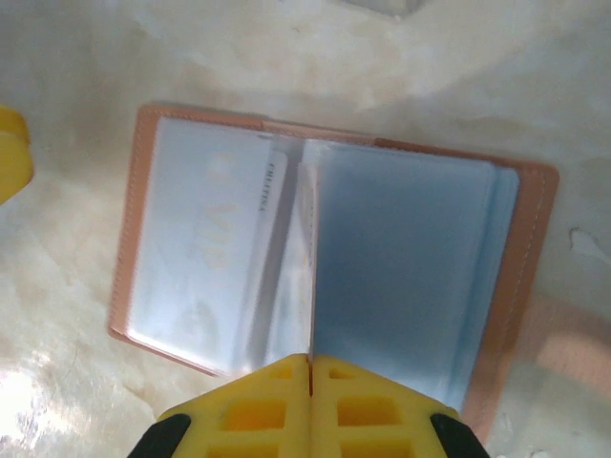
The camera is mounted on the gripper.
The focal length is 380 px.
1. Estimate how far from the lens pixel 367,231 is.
About 12.4 cm.
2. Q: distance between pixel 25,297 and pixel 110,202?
About 7.6 cm.
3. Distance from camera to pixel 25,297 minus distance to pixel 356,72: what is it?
About 5.9 cm.
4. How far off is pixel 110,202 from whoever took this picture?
About 17.3 cm.
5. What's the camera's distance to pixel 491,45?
About 12.0 cm.
